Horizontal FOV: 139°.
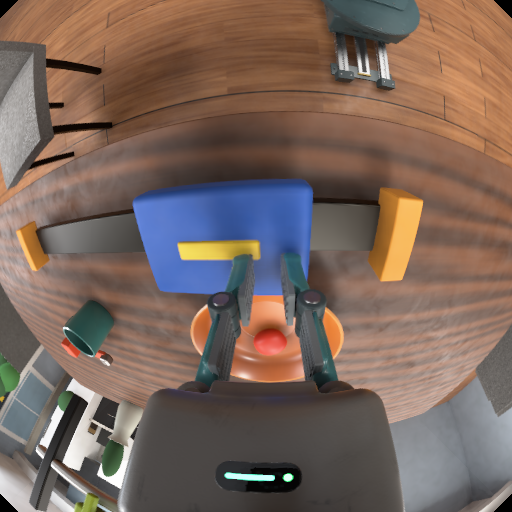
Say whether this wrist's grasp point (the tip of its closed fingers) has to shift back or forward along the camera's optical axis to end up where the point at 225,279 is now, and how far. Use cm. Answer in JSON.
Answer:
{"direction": "forward", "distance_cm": 2.4}

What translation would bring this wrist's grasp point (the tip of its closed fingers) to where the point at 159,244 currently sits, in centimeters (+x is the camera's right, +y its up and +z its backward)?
(-8.1, 2.5, -1.3)

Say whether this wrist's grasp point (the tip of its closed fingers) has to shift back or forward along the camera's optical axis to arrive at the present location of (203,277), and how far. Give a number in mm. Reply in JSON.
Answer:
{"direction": "forward", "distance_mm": 25}

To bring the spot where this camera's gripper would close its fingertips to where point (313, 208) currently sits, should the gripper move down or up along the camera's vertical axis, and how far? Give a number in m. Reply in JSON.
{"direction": "up", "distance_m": 0.054}

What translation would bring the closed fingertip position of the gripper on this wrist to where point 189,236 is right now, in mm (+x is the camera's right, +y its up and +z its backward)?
(-54, 30, -8)

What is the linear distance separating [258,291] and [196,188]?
0.089 meters

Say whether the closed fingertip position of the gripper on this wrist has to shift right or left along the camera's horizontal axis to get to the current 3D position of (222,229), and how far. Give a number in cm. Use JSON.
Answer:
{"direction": "left", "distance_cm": 3.0}

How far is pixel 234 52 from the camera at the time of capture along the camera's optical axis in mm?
605

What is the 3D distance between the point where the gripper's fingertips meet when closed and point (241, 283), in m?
0.026

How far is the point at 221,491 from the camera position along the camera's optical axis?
0.080ft

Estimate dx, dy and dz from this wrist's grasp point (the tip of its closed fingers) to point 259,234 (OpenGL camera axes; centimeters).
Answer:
(-0.5, 3.0, -0.2)

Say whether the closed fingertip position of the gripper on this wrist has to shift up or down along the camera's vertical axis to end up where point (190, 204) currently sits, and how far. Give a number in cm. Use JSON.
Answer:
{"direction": "up", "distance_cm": 5.0}

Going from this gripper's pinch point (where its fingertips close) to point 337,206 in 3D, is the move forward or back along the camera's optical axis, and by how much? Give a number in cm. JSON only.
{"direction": "forward", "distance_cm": 2.5}

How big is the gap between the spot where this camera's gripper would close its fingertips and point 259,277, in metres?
0.020

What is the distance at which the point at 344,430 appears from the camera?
0.035 meters

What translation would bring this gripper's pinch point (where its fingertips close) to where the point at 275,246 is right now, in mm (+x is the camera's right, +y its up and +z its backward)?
(6, 22, -6)

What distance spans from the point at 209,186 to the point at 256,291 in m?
0.085

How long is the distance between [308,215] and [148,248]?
12.2 cm

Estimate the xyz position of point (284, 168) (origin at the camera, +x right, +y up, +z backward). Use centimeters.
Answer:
(2.6, 7.9, -17.7)

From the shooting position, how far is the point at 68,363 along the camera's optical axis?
596 millimetres
